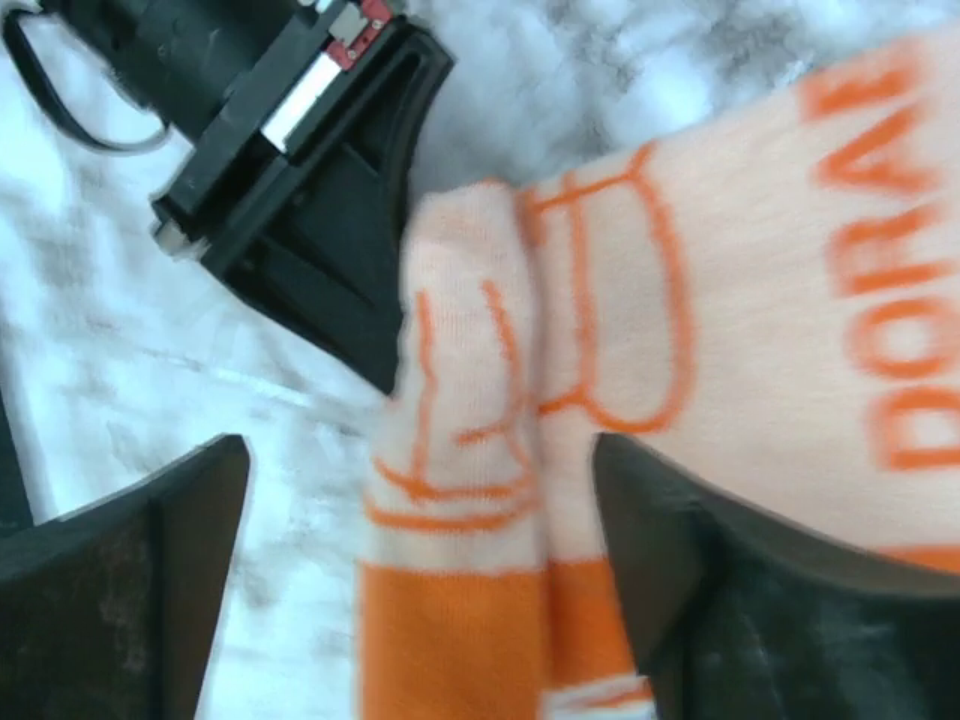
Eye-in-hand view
### How far should the end effector advance along its axis to be level with the towel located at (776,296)? Tell me briefly.
Around 6.2cm forward.

### Which side of the fingers is the towel on, and how far over? Tell me briefly.
Close to 10.8cm to the right.

